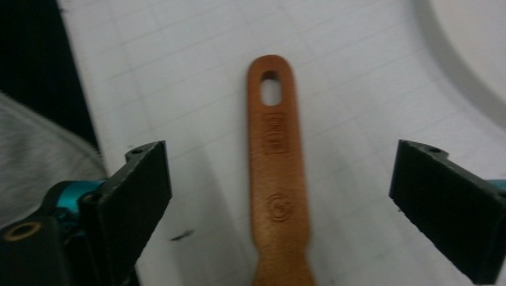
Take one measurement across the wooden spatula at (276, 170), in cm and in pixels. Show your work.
Physical span ≈ 2.5 cm
Opposite edges: (249, 172), (303, 169)
Span in the image = √((303 - 249)² + (172 - 169)²) = 54 px
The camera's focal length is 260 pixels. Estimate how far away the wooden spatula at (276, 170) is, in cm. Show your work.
Distance from the camera = focal length × physical span / span in the image = 260 × 2.5 / 54 = 12.0 cm
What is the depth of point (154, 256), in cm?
11.1
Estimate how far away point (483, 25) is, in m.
0.128
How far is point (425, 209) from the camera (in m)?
0.079
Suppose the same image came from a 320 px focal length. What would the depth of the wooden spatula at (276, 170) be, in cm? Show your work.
Distance from the camera = focal length × physical span / span in the image = 320 × 2.5 / 54 = 14.8 cm
